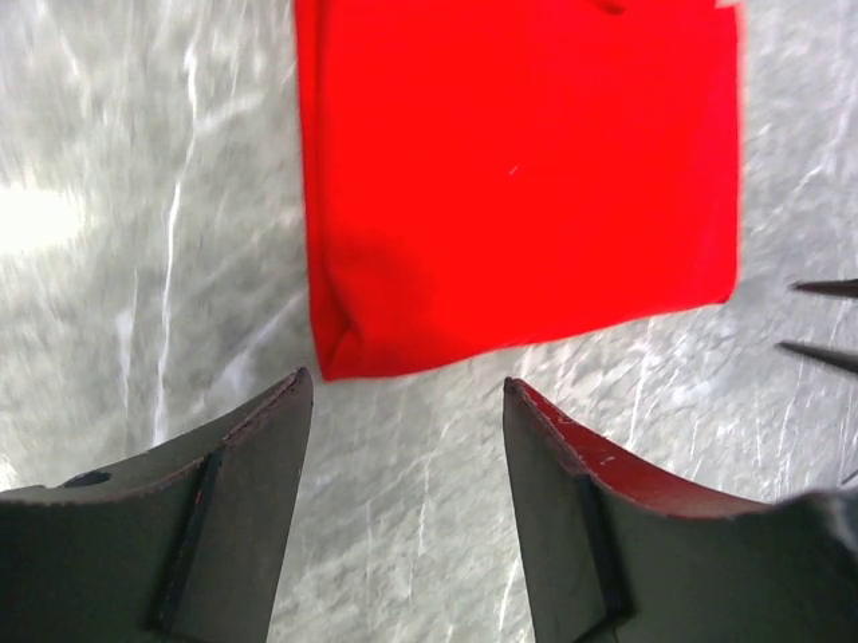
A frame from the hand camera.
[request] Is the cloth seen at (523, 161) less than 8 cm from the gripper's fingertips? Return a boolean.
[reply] False
